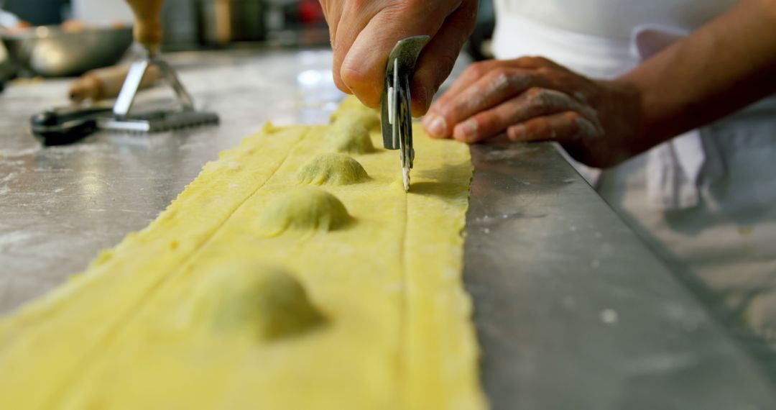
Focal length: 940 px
the metal kitchen tool seen at x=400, y=101 camera depth (mm): 650
